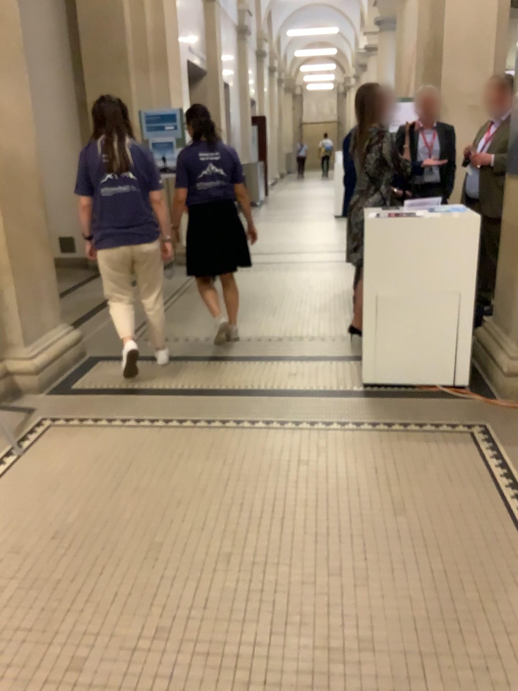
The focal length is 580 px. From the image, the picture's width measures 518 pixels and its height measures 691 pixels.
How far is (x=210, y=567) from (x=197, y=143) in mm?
2903

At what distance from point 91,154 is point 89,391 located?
1412 millimetres

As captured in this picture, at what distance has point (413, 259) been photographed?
322 cm

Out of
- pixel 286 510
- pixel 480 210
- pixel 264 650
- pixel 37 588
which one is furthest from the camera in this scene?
pixel 480 210

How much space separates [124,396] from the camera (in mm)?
3438

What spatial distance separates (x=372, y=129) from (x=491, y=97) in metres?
1.22

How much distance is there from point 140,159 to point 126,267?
2.18ft

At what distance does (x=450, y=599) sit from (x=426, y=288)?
1.83m

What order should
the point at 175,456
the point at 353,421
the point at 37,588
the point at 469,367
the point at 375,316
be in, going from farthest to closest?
the point at 469,367, the point at 375,316, the point at 353,421, the point at 175,456, the point at 37,588

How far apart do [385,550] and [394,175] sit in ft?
9.04

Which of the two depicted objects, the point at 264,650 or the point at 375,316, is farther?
the point at 375,316

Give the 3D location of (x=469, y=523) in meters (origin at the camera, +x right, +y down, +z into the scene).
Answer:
(0.80, 0.70, 2.19)

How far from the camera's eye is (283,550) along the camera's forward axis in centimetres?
208

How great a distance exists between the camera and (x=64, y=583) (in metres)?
1.98

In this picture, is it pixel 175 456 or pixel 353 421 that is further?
pixel 353 421

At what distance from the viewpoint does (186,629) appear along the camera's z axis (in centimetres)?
176

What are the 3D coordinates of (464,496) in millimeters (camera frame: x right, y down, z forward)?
(839, 646, 2354)

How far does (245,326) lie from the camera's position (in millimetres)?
4609

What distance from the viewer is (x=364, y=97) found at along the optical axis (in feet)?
12.6

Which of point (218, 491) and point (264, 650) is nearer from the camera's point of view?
point (264, 650)

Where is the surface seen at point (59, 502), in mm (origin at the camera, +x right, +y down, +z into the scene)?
(-836, 691, 2434)

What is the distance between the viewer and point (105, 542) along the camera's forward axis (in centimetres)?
217

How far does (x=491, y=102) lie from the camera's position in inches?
173
